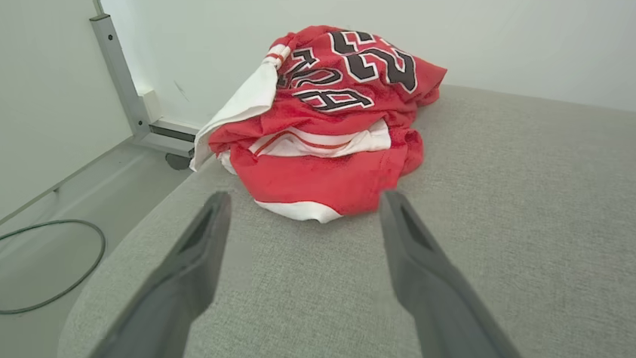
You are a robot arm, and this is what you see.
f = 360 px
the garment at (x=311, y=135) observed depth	32.4cm
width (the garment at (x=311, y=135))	17.6cm
